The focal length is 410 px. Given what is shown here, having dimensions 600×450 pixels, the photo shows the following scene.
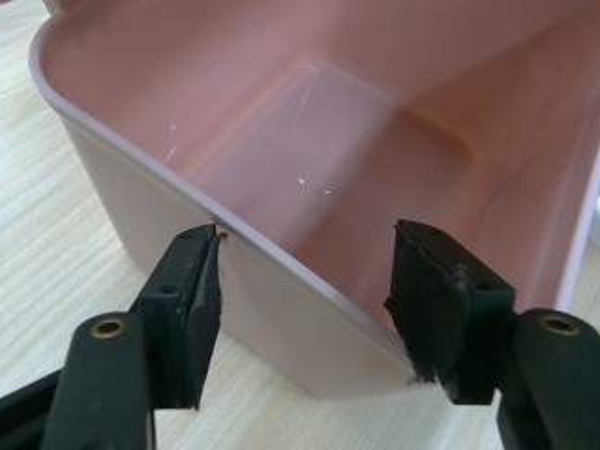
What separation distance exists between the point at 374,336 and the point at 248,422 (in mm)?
128

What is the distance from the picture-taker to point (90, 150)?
111mm

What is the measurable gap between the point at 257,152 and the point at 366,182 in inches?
2.83

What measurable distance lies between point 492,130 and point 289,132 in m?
0.132

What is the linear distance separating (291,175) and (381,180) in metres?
0.059

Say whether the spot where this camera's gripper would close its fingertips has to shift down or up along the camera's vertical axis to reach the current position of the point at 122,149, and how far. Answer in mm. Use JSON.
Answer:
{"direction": "up", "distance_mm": 26}

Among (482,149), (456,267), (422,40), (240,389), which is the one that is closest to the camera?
(456,267)

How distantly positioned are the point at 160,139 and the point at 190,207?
0.385 ft

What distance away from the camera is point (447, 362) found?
0.073 m

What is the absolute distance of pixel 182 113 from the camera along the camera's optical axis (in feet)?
0.675

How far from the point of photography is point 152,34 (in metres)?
0.160

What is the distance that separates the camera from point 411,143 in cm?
28.5

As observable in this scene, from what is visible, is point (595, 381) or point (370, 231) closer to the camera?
point (595, 381)

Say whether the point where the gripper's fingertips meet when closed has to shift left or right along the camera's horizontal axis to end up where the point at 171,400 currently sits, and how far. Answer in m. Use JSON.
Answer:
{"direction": "left", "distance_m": 0.025}

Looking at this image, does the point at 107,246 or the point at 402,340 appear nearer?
the point at 402,340

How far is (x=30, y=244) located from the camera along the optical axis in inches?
8.16

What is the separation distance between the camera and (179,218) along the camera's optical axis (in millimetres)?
114

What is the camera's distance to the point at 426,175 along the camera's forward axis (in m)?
0.275

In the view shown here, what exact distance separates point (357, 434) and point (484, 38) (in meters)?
0.225

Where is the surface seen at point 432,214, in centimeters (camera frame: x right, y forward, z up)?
(8.3, 26.2, 0.6)

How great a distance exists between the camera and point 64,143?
9.41 inches

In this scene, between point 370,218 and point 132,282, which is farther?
point 370,218

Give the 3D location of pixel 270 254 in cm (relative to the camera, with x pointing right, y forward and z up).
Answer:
(-0.7, 9.0, -0.6)

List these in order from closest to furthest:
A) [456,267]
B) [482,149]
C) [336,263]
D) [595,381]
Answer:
[595,381] → [456,267] → [336,263] → [482,149]

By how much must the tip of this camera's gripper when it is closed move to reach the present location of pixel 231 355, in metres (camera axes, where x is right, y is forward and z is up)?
(-0.036, 0.087, -0.057)

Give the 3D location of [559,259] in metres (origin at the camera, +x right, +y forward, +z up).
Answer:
(0.062, 0.101, -0.008)

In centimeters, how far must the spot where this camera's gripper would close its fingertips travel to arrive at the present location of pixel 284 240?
12.0
